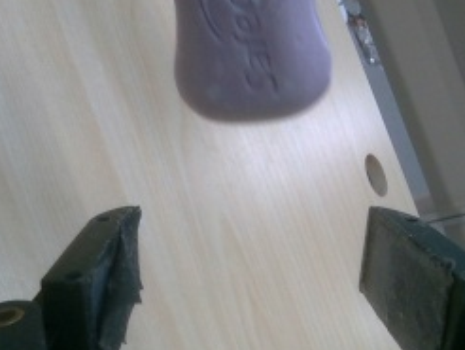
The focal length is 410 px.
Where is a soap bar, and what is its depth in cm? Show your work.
Location: (250, 52)
Edges: (176, 51), (327, 51)
Size in the image = 327 − 176 = 151 px
Real size ≈ 4.6 cm
Depth = focal length × real size ÷ size in the image = 410 × 4.6 ÷ 151 = 12.5 cm
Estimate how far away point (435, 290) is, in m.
0.07
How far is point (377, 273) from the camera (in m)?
0.10
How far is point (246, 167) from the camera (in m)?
0.30
